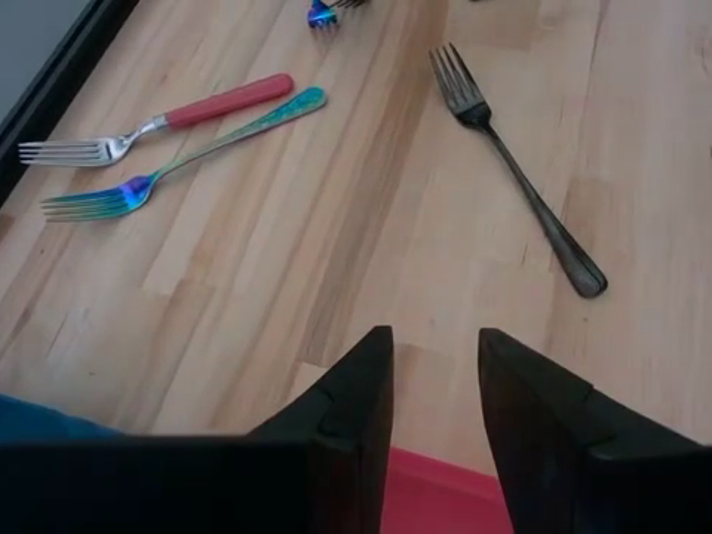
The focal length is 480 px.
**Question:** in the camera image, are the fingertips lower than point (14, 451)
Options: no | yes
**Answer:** no

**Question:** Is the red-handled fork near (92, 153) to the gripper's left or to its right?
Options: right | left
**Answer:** left

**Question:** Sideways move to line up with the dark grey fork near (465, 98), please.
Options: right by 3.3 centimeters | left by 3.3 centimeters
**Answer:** right by 3.3 centimeters

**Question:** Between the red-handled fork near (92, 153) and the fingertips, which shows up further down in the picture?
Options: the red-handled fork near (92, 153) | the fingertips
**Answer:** the fingertips

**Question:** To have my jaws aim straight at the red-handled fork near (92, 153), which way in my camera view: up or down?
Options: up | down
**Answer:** up

